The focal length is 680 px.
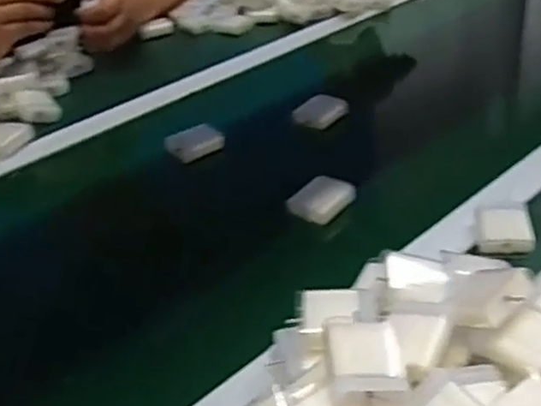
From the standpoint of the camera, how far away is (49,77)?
34.94 inches

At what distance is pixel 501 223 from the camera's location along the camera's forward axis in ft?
1.766

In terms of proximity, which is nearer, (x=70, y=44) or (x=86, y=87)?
(x=86, y=87)

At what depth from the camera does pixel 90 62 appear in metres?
0.955

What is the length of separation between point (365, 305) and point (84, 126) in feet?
1.579

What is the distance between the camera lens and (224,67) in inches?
34.56

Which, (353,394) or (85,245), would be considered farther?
(85,245)

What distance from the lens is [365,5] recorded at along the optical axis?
1.025m

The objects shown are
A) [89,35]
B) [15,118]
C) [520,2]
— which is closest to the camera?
[15,118]

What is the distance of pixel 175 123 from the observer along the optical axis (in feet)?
2.768

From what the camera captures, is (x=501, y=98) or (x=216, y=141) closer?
(x=216, y=141)

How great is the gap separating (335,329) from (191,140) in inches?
15.24

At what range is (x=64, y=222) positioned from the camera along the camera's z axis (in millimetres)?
740

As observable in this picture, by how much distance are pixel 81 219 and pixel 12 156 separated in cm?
10.0

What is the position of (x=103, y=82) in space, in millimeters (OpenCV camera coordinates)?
(-215, -156, 899)

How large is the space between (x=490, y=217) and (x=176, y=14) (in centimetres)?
68.1

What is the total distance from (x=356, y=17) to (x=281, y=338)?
2.278 feet

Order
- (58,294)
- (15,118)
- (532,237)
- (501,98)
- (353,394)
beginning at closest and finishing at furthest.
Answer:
(353,394) → (532,237) → (58,294) → (15,118) → (501,98)

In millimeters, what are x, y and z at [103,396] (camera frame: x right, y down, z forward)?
(-171, 199, 718)

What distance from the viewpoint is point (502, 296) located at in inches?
15.12

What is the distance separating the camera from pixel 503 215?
1.798ft

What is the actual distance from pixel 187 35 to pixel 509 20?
709mm

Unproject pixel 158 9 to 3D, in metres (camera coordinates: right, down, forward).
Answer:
(-0.168, -0.292, 1.043)
